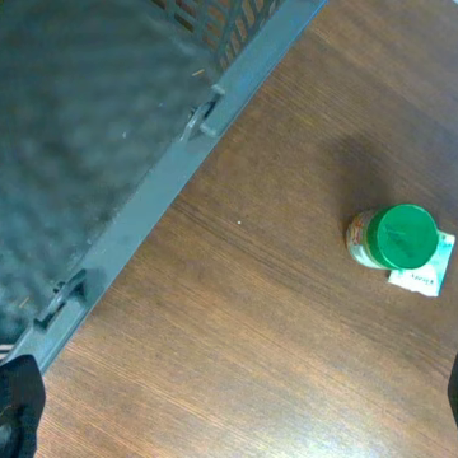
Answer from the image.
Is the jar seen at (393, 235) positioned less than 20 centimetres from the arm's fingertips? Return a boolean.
False

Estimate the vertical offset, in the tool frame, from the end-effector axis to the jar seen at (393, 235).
11.2 centimetres down

